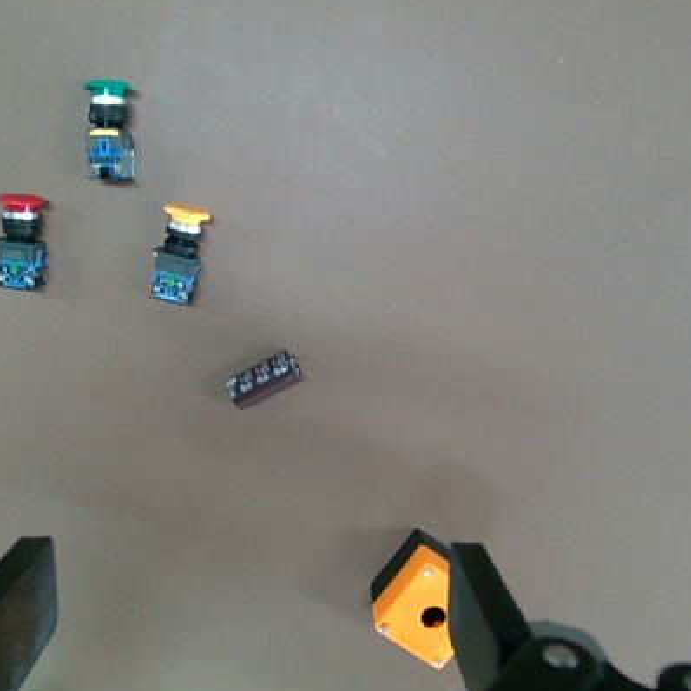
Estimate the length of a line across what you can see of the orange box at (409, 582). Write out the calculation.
True size ≈ 10.0 cm
Endpoints: (408, 535), (413, 655)
Size in pixels = √((413 − 408)² + (655 − 535)²) = 120 px
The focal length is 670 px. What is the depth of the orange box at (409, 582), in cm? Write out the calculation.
Distance from the camera = focal length × true size / size in pixels = 670 × 10.0 / 120 = 55.8 cm
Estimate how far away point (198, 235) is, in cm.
57.7
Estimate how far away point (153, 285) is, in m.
0.567
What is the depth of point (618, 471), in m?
0.613
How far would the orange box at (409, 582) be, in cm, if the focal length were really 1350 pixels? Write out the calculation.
Distance from the camera = focal length × true size / size in pixels = 1350 × 10.0 / 120 = 112.5 cm
